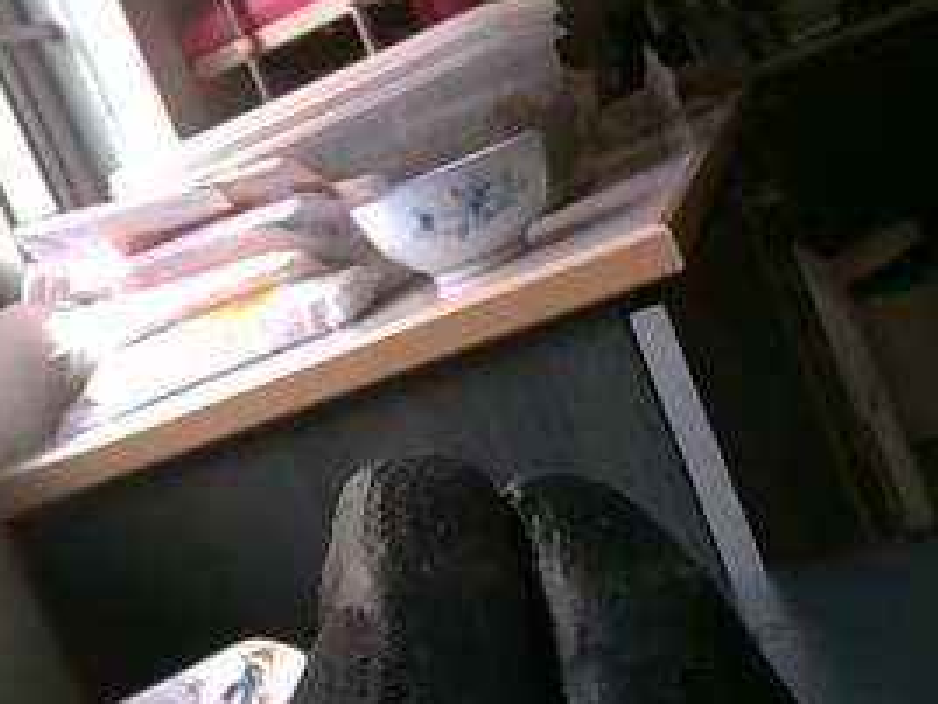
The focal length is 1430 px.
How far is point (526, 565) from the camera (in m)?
0.085
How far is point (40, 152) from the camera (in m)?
1.113
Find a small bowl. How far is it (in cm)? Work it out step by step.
Location: (456, 218)
Endpoints: (382, 252), (547, 184)
Apparent size = √((547 − 382)² + (252 − 184)²) = 178 px
Actual size ≈ 9.7 cm
Distance from the camera = focal length × actual size ÷ apparent size = 1430 × 9.7 ÷ 178 = 77.9 cm
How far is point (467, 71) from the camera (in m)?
0.909
